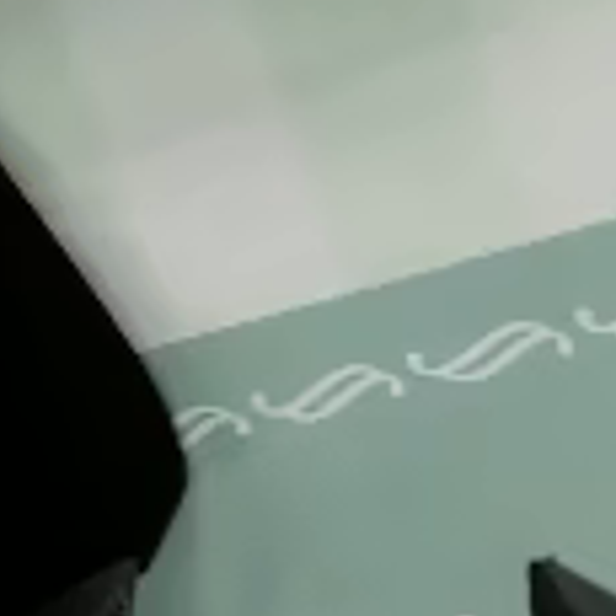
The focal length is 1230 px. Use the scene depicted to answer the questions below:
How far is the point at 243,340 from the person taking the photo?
0.268m

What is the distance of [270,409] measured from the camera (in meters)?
0.271

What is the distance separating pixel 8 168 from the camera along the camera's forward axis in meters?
0.270

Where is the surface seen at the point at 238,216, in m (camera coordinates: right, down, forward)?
(-0.015, -0.019, 0.262)

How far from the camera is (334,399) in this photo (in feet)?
0.873

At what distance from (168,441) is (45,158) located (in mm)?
68

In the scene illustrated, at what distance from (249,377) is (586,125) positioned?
8.9 cm

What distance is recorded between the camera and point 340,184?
0.835ft

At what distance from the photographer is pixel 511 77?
0.242 m

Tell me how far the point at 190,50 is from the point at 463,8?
0.185 feet

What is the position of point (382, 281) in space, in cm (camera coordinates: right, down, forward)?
(1.6, -0.6, 25.7)

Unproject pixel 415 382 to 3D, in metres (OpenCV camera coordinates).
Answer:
(0.023, 0.016, 0.261)

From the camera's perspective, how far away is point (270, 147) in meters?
0.256

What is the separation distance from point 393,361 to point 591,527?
0.055 m

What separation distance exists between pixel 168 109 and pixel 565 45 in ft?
0.269

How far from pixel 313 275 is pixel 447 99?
46mm

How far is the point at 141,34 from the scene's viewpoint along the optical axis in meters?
0.257

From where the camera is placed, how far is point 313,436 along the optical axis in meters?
0.269
